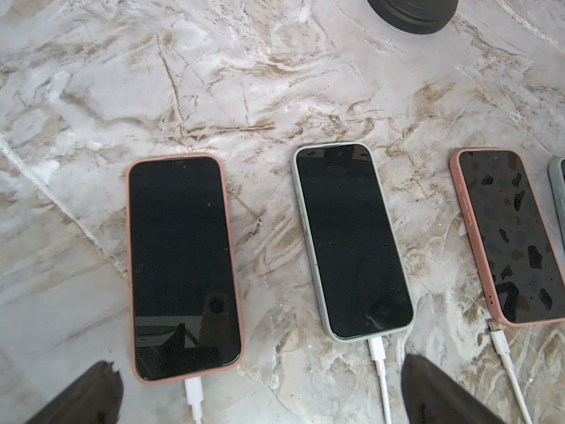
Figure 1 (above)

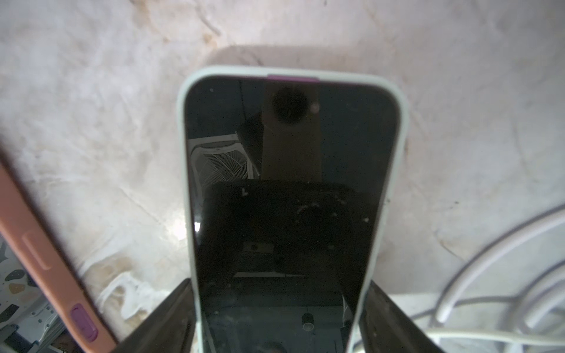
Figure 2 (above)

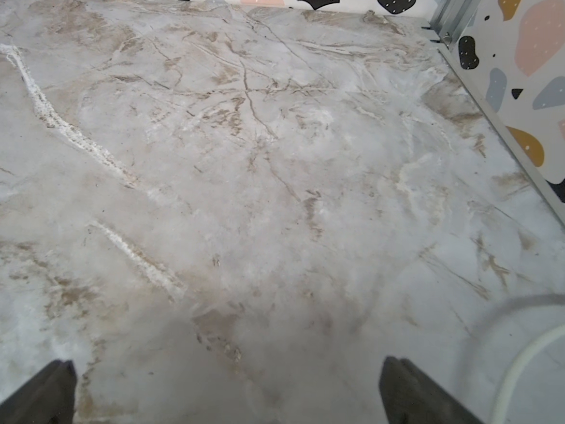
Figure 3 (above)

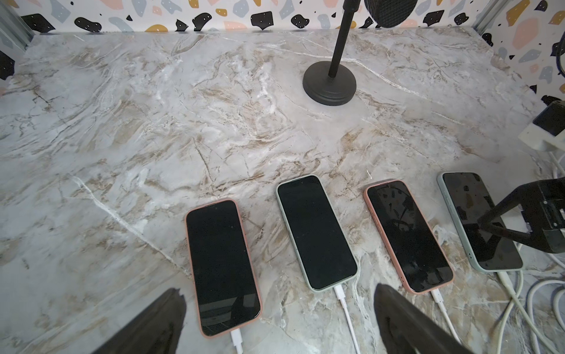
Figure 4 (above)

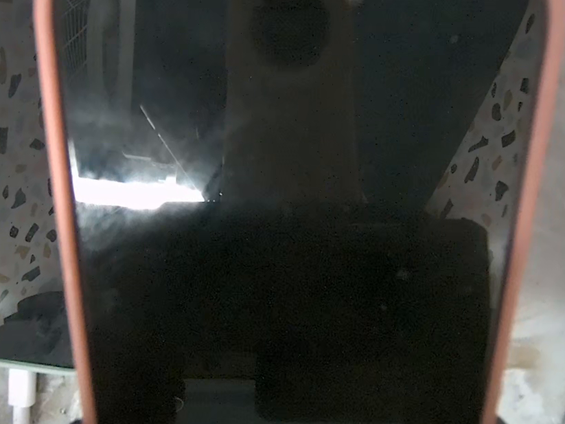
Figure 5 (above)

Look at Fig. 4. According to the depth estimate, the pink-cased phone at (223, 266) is 9.7 inches from the camera.
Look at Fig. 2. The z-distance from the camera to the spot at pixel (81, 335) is 3.7 inches.
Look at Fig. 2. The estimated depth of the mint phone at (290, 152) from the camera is 2.8 inches.
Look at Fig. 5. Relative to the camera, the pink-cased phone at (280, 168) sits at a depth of 2.9 inches.
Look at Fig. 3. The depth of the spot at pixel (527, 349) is 7.2 inches.
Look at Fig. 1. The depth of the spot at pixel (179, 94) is 9.8 inches.
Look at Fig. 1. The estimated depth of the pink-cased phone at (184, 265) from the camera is 8.0 inches.
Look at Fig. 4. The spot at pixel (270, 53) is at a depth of 17.6 inches.
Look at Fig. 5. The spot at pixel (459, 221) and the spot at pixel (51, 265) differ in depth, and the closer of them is the spot at pixel (459, 221).
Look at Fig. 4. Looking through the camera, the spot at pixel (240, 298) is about 9.2 inches away.
